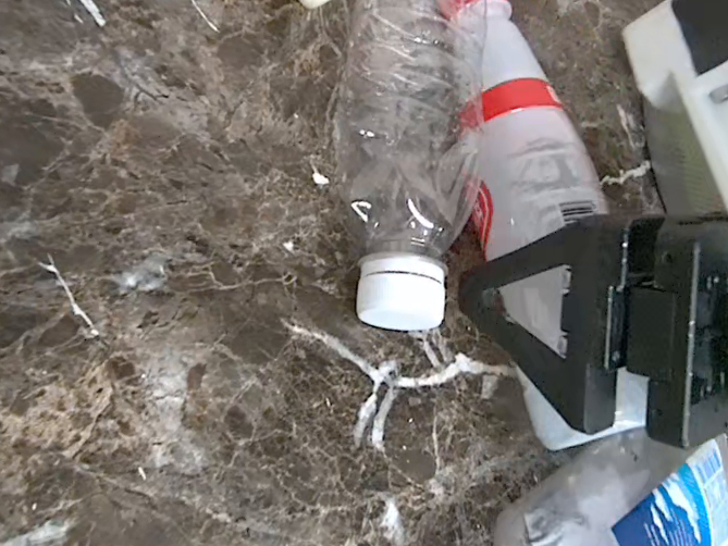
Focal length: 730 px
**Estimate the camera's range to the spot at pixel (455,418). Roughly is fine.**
30 centimetres.

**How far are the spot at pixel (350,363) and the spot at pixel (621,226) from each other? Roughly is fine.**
11 centimetres.

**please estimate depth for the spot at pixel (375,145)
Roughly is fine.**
27 centimetres.

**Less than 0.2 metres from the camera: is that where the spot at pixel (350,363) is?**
No.

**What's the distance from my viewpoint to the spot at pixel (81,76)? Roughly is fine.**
23 centimetres.

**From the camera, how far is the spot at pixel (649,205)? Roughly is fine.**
44 centimetres.

